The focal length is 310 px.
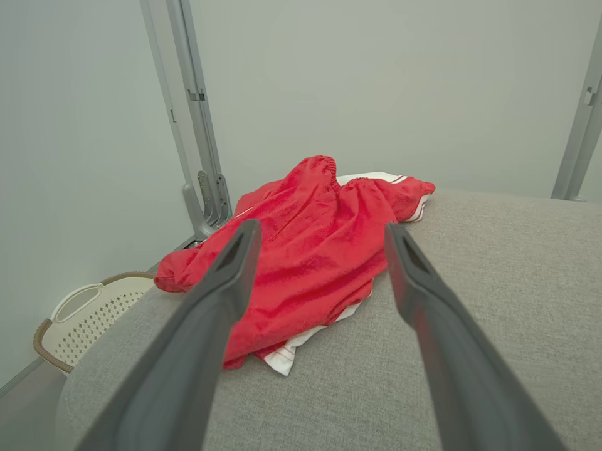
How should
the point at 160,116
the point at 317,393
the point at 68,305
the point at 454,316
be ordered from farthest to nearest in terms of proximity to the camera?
the point at 160,116 → the point at 68,305 → the point at 317,393 → the point at 454,316

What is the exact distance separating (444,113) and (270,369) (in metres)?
0.677

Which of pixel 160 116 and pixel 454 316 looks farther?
pixel 160 116

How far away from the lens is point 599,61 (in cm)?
54.3

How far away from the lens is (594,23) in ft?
1.699

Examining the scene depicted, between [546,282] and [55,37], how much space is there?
81.1cm

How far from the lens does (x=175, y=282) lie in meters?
0.289

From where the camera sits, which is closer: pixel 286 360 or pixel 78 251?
pixel 286 360

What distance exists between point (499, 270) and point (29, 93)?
2.438ft

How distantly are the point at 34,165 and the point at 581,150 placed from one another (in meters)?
1.094

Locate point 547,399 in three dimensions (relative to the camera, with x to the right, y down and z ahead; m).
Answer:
(0.162, 0.115, 0.191)

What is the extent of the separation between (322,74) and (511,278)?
0.633 m

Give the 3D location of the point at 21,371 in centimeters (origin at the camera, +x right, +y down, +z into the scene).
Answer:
(-51.8, 27.2, 56.7)

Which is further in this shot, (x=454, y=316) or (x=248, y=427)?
(x=248, y=427)

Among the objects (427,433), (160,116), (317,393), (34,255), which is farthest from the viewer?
(160,116)

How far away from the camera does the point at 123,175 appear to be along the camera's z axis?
70.3 cm

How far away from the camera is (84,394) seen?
0.250 m

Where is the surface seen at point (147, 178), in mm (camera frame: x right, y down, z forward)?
(-380, -117, 765)

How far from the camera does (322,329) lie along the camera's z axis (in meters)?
0.258

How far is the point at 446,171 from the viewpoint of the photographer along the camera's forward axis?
741 mm

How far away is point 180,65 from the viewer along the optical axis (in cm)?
80.5

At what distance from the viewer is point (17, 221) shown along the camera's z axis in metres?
0.530

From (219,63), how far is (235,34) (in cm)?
8.7
